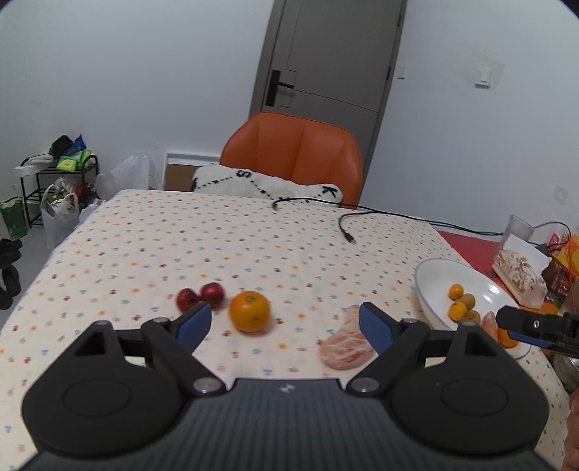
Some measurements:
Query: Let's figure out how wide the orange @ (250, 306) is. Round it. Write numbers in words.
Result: Four centimetres.
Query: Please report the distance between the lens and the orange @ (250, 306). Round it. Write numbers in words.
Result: Twenty-three centimetres.
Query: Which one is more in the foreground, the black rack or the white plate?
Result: The white plate.
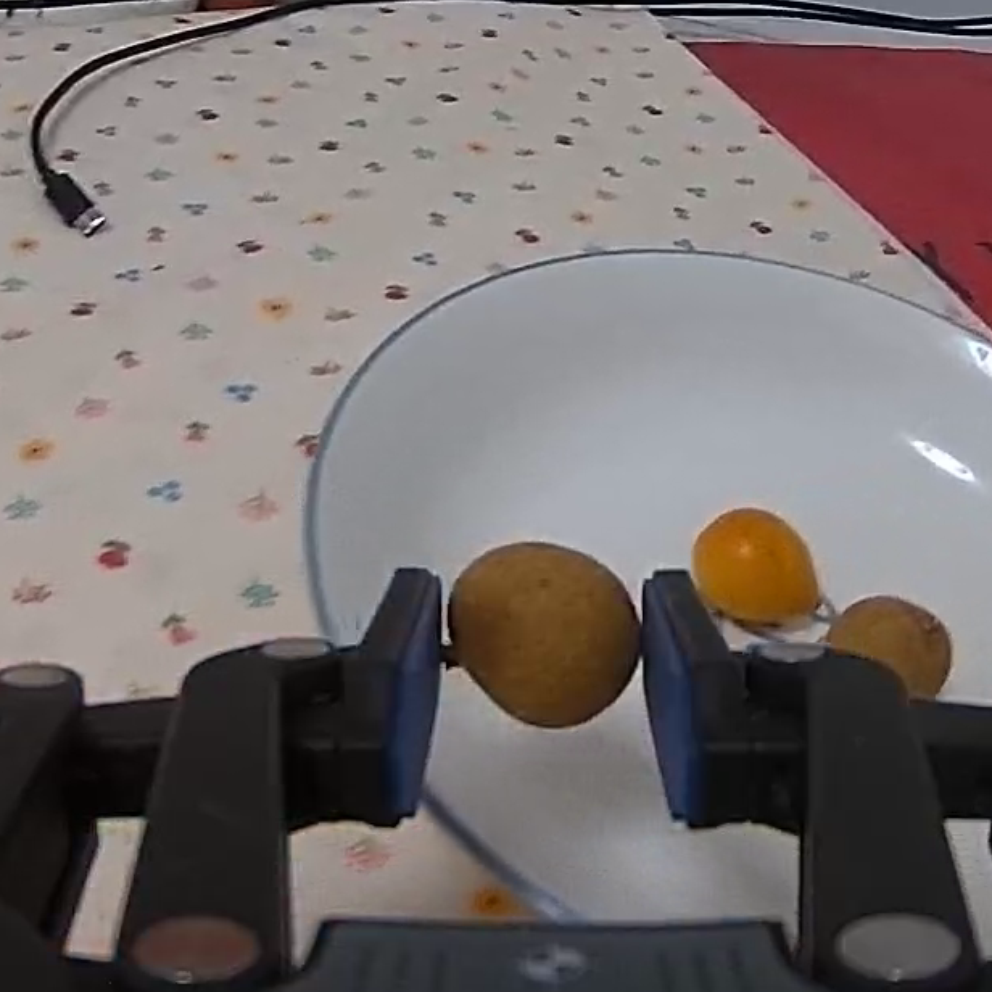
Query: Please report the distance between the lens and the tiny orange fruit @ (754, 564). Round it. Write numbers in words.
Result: Twenty-four centimetres.
